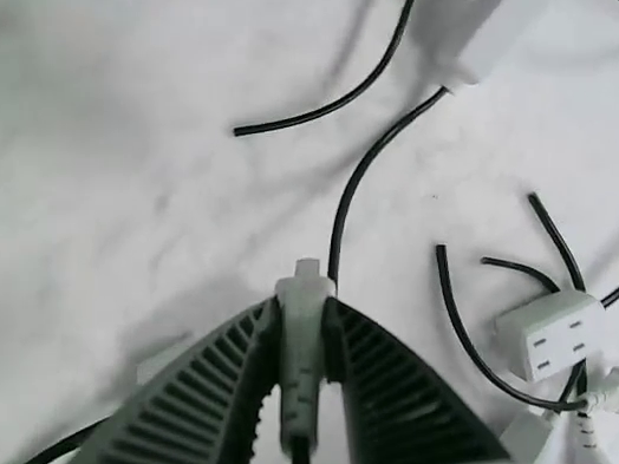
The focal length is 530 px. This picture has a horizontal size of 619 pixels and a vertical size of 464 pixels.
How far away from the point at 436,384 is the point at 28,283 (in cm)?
15.4

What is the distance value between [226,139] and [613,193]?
0.22 metres

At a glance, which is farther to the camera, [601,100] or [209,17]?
[601,100]

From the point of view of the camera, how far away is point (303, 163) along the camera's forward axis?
0.739 feet

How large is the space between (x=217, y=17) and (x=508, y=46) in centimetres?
12.3

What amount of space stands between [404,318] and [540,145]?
115 mm

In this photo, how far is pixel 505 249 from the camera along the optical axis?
265 millimetres

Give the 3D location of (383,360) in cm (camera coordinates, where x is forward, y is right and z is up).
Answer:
(10.3, 1.4, -2.5)

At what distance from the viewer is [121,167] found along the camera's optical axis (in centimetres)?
20.0

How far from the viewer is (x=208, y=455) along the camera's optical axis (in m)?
0.08

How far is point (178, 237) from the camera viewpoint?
208mm

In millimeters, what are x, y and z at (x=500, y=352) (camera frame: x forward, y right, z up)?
(267, 95, -60)

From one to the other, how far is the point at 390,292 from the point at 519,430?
3.76 inches

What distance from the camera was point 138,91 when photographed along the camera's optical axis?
0.661 ft

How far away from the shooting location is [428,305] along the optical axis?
0.25 m

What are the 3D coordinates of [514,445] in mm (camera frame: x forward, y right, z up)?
(255, 97, -101)

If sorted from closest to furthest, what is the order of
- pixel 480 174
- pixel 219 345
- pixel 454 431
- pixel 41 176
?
pixel 454 431, pixel 219 345, pixel 41 176, pixel 480 174

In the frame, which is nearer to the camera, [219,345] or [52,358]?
[219,345]

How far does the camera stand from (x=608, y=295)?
0.29 m

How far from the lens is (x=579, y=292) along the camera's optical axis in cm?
26.9

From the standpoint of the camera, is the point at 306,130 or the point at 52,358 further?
the point at 306,130

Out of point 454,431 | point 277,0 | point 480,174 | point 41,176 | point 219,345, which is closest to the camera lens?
point 454,431

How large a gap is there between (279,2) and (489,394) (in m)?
0.21
